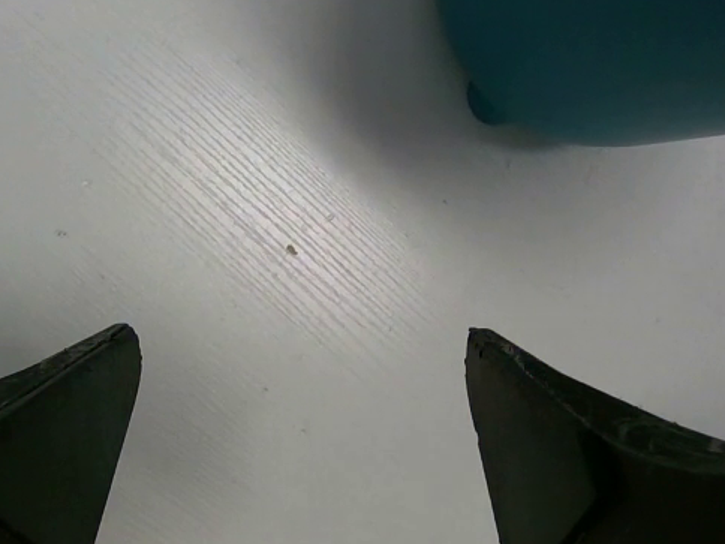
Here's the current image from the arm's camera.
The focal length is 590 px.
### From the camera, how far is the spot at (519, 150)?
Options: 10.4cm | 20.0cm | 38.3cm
38.3cm

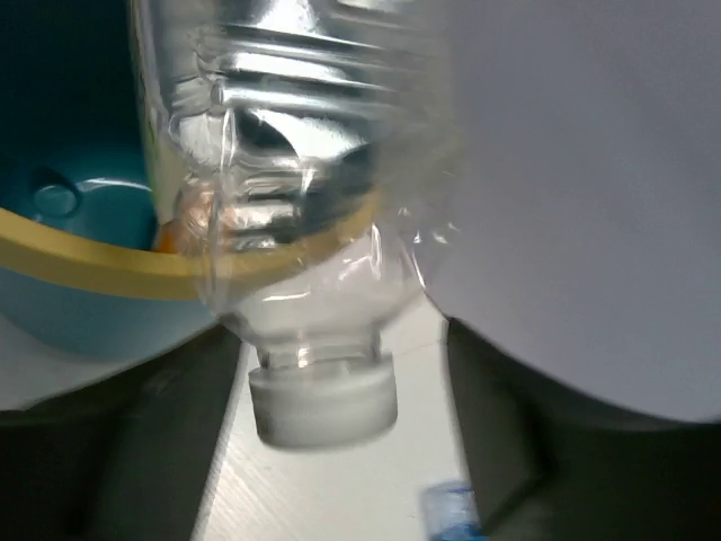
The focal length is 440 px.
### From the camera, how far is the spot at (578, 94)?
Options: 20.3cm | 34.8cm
34.8cm

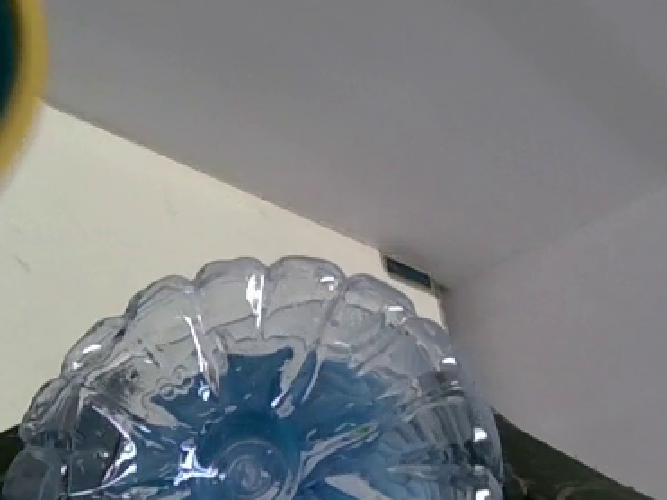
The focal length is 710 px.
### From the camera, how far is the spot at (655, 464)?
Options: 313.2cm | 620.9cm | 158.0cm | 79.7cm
79.7cm

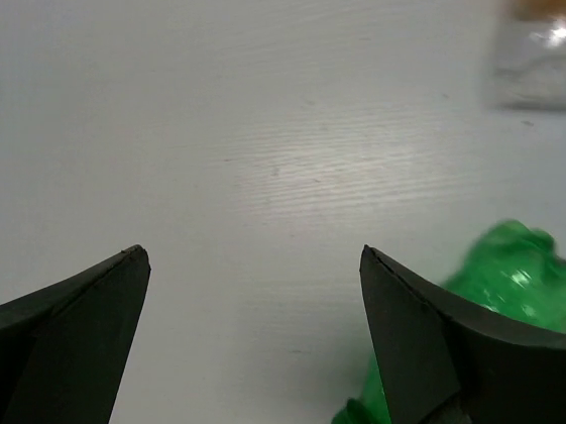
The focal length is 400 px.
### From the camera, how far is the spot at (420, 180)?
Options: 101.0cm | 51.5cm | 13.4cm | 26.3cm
26.3cm

